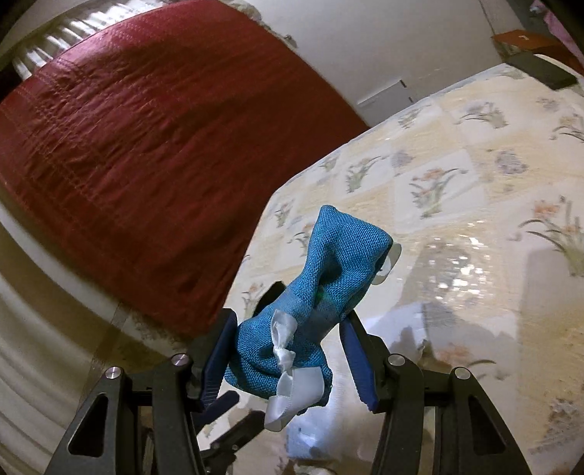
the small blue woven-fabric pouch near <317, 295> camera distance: 0.10 metres
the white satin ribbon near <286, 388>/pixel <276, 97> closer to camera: the white satin ribbon near <286, 388>
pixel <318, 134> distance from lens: 1.17 metres
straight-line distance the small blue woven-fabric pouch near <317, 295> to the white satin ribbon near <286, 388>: 0.04 metres
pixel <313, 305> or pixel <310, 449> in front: pixel <313, 305>
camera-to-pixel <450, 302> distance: 0.15 metres
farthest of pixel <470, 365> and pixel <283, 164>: pixel <283, 164>
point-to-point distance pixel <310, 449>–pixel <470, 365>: 0.15 metres
